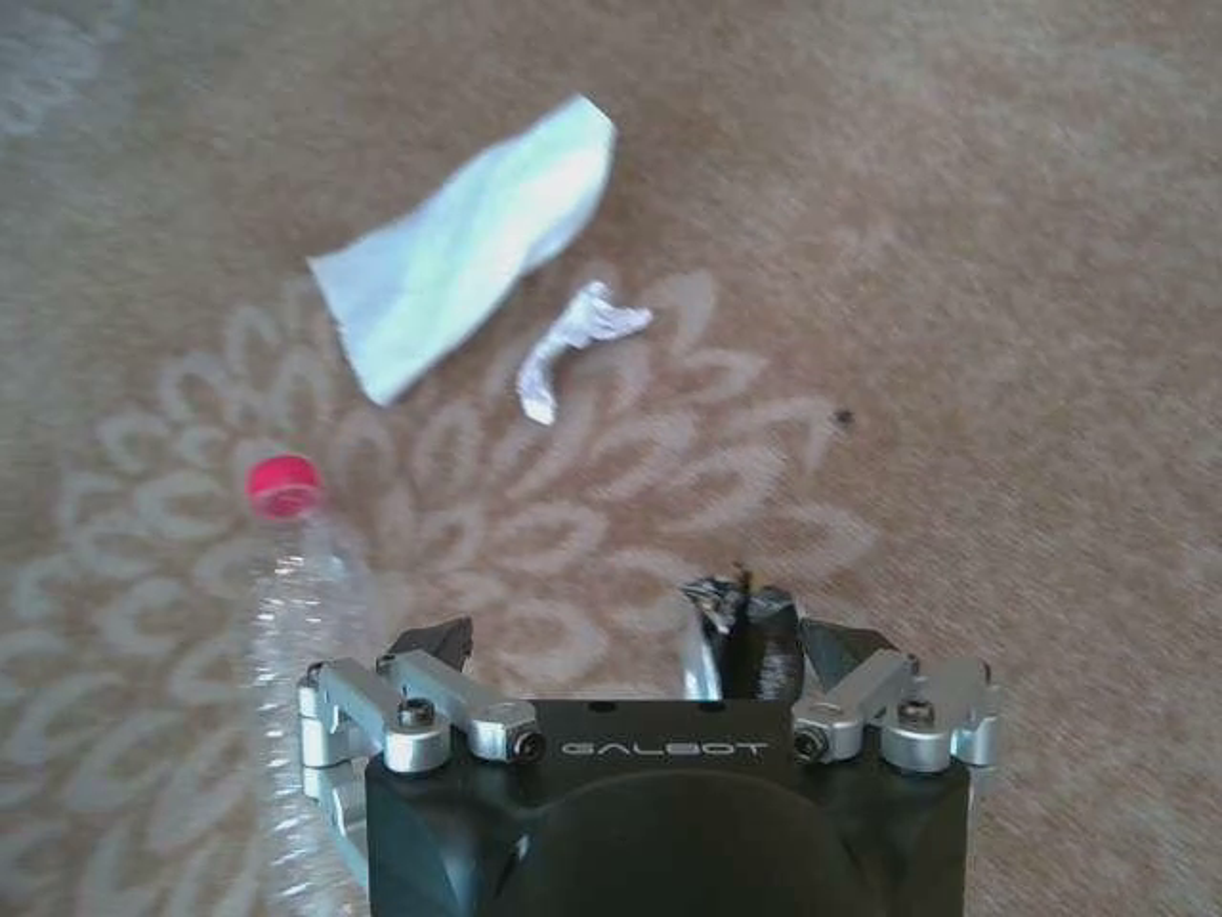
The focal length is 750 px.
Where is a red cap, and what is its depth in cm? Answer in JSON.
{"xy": [283, 488], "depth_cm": 33.8}
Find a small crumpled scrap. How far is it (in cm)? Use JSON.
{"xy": [583, 321], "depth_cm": 37.5}
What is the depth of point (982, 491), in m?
0.322
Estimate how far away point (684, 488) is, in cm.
34.8
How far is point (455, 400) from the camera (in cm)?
38.9
